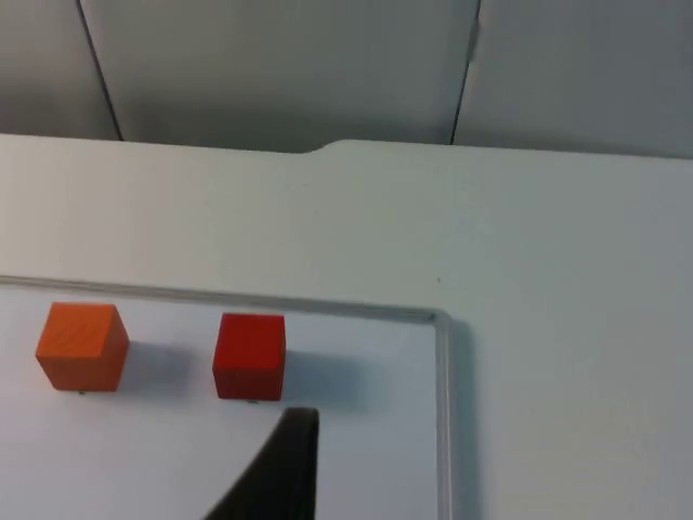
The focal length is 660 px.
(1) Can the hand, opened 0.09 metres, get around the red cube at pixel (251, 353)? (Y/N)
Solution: Y
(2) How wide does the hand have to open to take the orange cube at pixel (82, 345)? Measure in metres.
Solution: 0.070 metres
